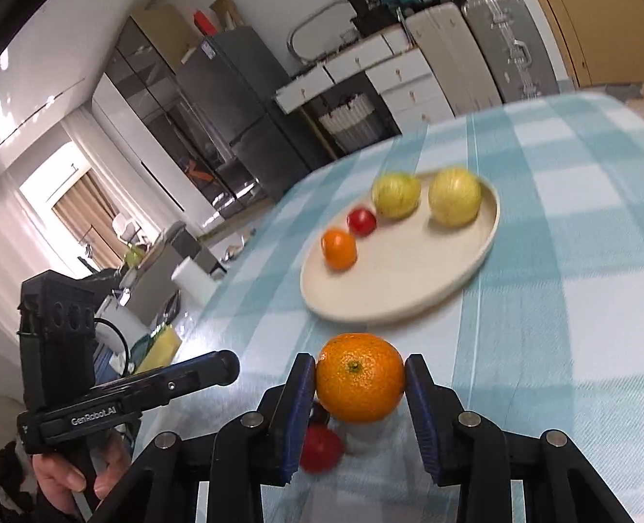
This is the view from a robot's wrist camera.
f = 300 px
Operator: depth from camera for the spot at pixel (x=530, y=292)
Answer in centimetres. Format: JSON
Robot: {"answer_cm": 17.0}
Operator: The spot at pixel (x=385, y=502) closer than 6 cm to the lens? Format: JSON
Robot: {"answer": false}
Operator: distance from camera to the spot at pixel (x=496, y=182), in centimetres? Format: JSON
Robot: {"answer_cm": 28.1}
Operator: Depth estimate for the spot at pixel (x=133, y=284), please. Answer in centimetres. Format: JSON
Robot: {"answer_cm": 119.8}
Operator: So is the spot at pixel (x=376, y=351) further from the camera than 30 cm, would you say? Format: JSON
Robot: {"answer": false}
